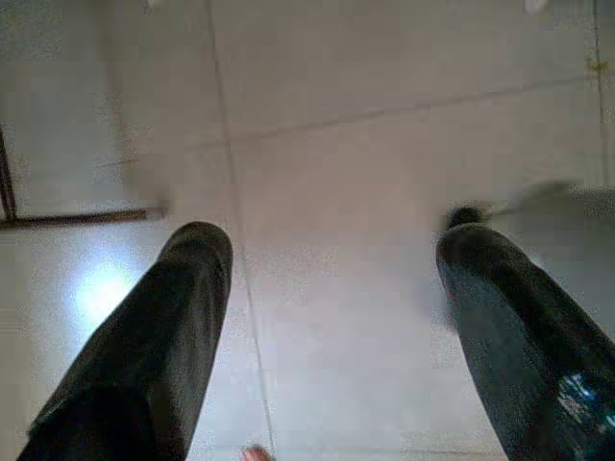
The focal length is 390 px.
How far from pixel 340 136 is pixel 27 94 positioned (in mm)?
684

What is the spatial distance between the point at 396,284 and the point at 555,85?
37.5cm

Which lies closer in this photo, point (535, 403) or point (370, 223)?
point (535, 403)

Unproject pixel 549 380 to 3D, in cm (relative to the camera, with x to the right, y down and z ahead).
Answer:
(3.6, 2.3, 5.9)

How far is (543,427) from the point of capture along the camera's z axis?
6.2 cm

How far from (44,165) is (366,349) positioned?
73.5 centimetres

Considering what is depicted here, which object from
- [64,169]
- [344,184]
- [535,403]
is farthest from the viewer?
[64,169]

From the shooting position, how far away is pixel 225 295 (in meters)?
0.10

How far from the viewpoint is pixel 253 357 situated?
70.0 centimetres

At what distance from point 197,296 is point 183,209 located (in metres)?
0.66

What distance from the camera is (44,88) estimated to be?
2.620 feet

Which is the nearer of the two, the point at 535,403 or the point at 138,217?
the point at 535,403

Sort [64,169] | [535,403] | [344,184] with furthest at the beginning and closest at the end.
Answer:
[64,169]
[344,184]
[535,403]

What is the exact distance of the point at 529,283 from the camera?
70mm

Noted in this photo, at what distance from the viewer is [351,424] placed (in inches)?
26.99

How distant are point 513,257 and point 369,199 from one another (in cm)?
55.0

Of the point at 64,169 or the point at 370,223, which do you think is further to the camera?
the point at 64,169

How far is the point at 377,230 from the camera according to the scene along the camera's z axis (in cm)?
62.8

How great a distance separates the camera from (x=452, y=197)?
0.60 meters

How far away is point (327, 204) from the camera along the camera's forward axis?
63.8 centimetres

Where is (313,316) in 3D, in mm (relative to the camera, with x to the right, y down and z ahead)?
(4, 148, 668)

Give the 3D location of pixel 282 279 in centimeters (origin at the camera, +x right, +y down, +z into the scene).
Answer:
(-5.1, 8.6, 67.0)

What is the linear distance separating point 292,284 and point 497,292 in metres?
0.60
